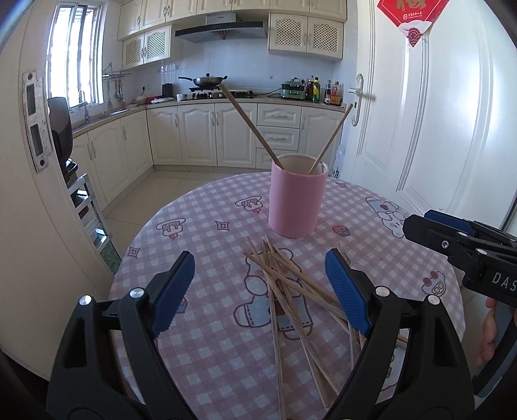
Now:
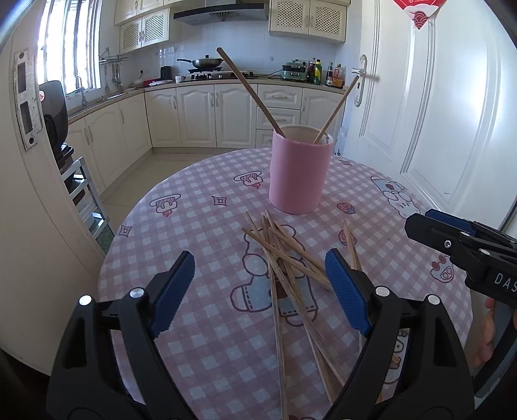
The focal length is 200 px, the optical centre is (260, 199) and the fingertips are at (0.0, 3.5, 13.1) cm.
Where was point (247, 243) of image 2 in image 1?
[248, 265]
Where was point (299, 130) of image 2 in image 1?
[296, 159]
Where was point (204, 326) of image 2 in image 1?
[210, 340]
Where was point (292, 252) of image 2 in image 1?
[290, 273]
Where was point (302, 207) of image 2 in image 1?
[300, 231]
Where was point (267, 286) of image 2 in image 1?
[266, 304]
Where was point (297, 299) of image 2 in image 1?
[293, 315]
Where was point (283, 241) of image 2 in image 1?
[281, 263]
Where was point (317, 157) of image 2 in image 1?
[313, 186]
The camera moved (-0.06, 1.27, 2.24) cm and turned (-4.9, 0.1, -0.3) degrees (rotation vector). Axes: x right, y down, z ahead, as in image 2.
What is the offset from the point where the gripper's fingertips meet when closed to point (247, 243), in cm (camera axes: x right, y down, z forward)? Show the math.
Same point in image 1: (248, 265)
Lens distortion: small
Corrected for the turn = (248, 265) rotated by (4.9, -0.1, 0.3) degrees = (248, 246)
Disparity in y = 246 - 243 = 3 px, too small to triangulate
Depth by eye ≈ 23.8 cm
Right of the camera = (x - centre x) · depth / focal length = (247 - 260) · 23.8 / 200 = -1.5 cm
Down from the camera = (y - centre y) · depth / focal length = (243 - 199) · 23.8 / 200 = 5.2 cm
Offset = (right, down, depth) - fingertips = (-1.5, 5.2, 23.8) - (0.0, 3.5, 13.1) = (-1.5, 1.7, 10.7) cm
If I closed now, would that point be between the fingertips? no
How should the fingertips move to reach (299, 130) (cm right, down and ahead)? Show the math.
Same point in image 1: (296, 159)
Lens distortion: too large to triangulate
Depth by eye ≈ 27.9 cm
Right of the camera ≈ 5.7 cm
Down from the camera ≈ -10.2 cm
Offset = (right, down, depth) - fingertips = (5.7, -10.2, 27.9) - (0.0, 3.5, 13.1) = (5.7, -13.7, 14.8) cm
If I closed now, would that point be between the fingertips? no
